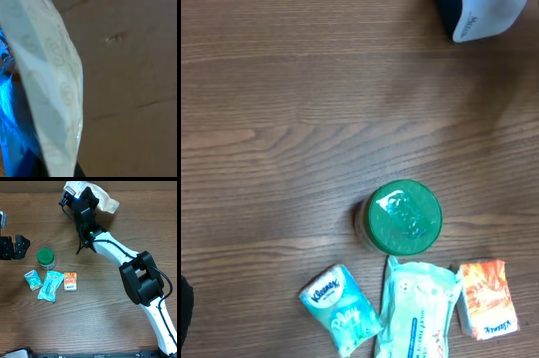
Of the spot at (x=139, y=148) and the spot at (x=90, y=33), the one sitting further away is the spot at (x=139, y=148).
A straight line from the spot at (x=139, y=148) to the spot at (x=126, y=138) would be 2.7cm long.
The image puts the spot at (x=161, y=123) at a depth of 24.8cm.
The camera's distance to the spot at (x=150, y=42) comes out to 19.1cm.
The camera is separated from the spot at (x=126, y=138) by 25.9cm.
